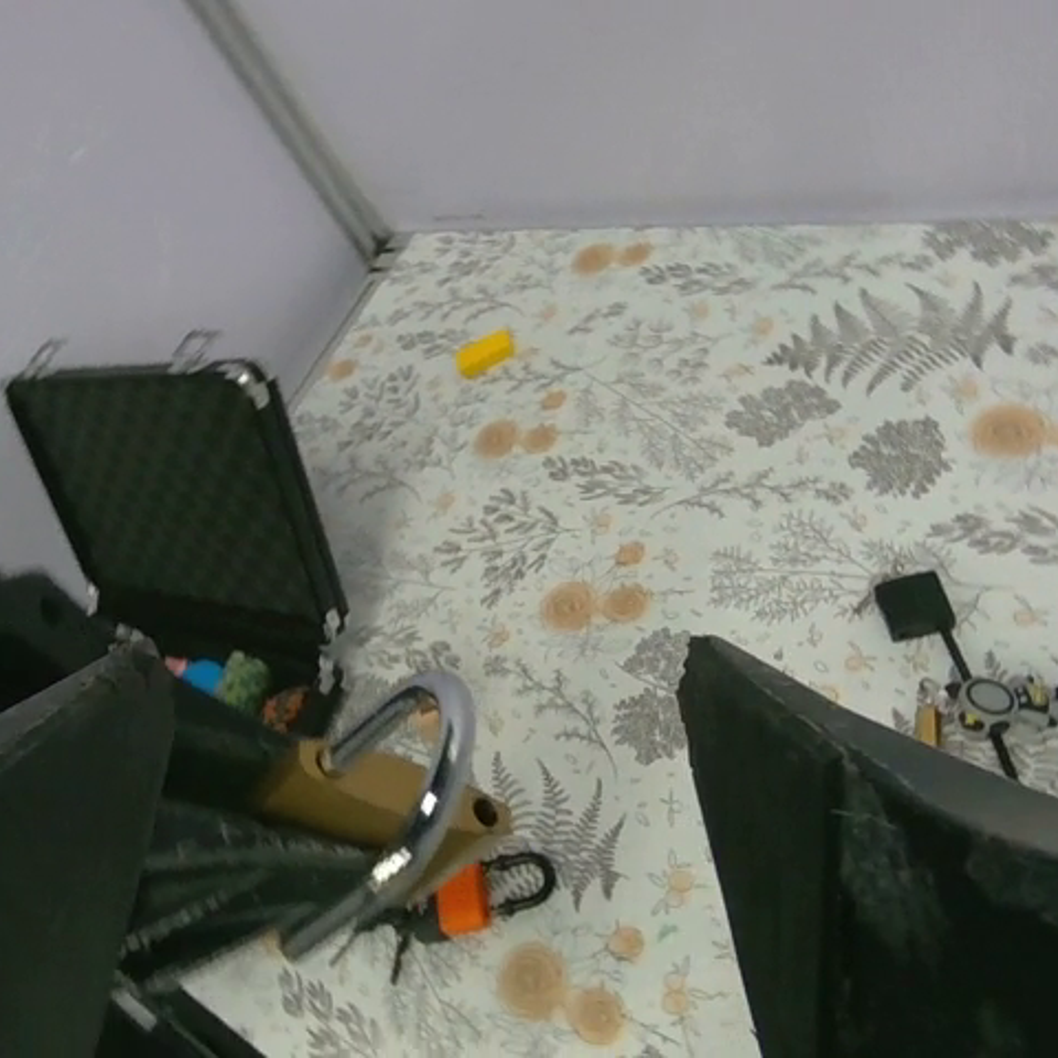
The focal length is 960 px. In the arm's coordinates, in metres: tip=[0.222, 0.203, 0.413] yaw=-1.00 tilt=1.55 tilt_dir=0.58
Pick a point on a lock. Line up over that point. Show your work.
Lock: at (384, 803)
Spot straight below the gripper: below the picture
Offset right in the picture ≈ -0.063 m
Offset up in the picture ≈ 0.024 m
Picture right, in the arm's axes = (cos(yaw), sin(yaw)) = (cos(-1.00), sin(-1.00)) = (0.540, -0.841)
Picture up, in the arm's axes = (-sin(yaw), cos(yaw)) = (0.841, 0.540)
Move = offset right · picture right + offset up · picture up = -0.063 · (0.540, -0.841) + 0.024 · (0.841, 0.540) = (-0.014, 0.066) m
Goal = tip + move = (0.222, 0.203) + (-0.014, 0.066) = (0.208, 0.269) m
Distance to move = √((-0.014)² + 0.066²) = 0.067 m
Lined up before moving (within 0.02 m)? 0.067 ≥ 0.02, so no
